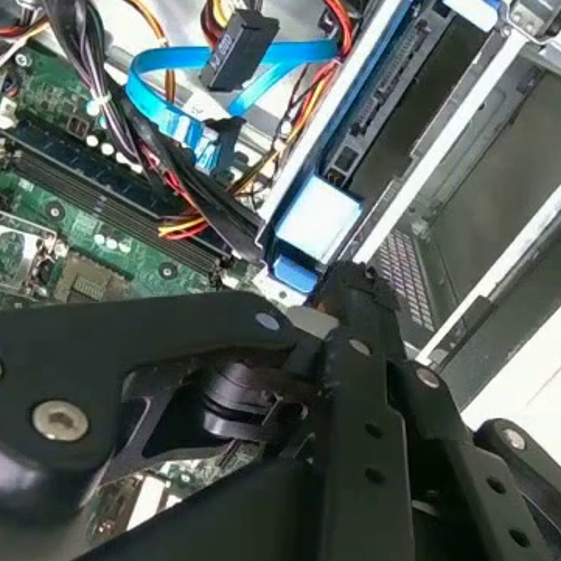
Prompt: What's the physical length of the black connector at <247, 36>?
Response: About 2.4 centimetres, I think.

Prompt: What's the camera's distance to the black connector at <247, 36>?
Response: Roughly 16.8 centimetres from the viewpoint.

